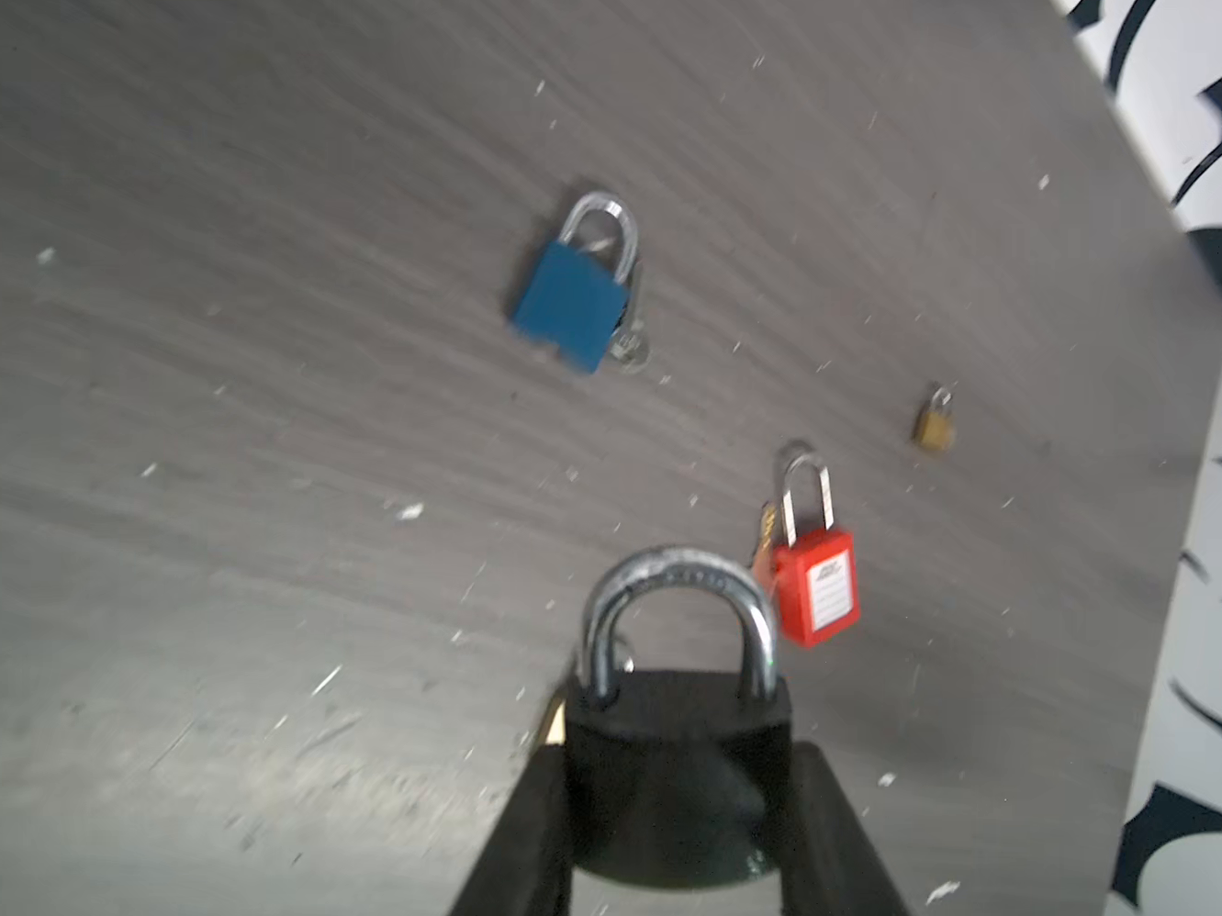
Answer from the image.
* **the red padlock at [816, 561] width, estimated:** 4.0 centimeters
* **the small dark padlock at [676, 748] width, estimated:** 3.1 centimeters
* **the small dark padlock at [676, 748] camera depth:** 8.2 centimeters
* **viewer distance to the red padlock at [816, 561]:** 30.3 centimeters
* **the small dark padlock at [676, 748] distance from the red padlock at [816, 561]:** 23.3 centimeters
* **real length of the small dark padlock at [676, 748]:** 4.5 centimeters
